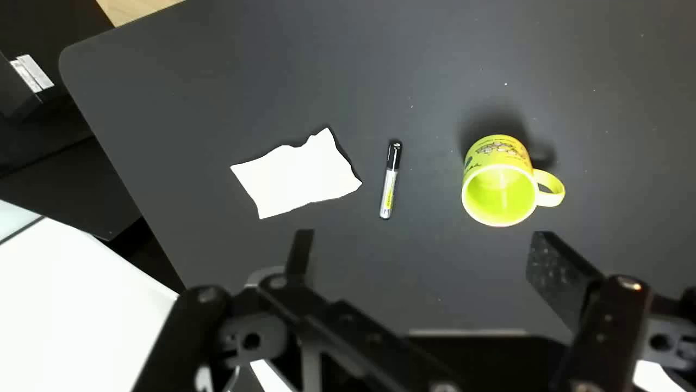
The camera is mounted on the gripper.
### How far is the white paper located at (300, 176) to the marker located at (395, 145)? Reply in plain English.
0.167 m

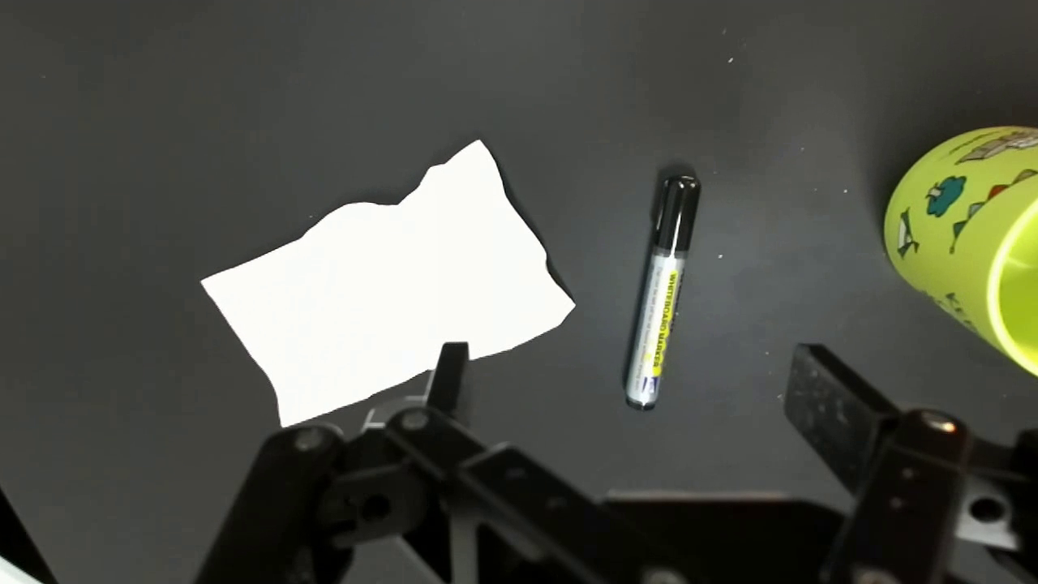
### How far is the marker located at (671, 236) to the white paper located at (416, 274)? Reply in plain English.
0.141 m

